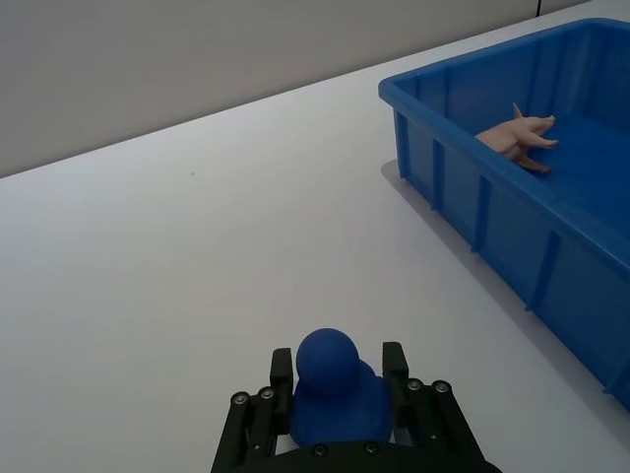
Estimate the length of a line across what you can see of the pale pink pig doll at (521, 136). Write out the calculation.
True size ≈ 3.8 cm
Edge pixels: (493, 128), (553, 146)
Apparent size = √((553 − 493)² + (146 − 128)²) = 63 px
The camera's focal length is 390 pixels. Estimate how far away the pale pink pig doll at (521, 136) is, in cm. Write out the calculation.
Depth = focal length × true size ÷ apparent size = 390 × 3.8 ÷ 63 = 23.5 cm
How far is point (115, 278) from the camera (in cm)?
25.3
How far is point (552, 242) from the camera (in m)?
0.150
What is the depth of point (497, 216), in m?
0.185
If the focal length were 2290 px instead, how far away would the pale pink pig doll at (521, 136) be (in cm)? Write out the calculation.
Depth = focal length × true size ÷ apparent size = 2290 × 3.8 ÷ 63 = 138.1 cm
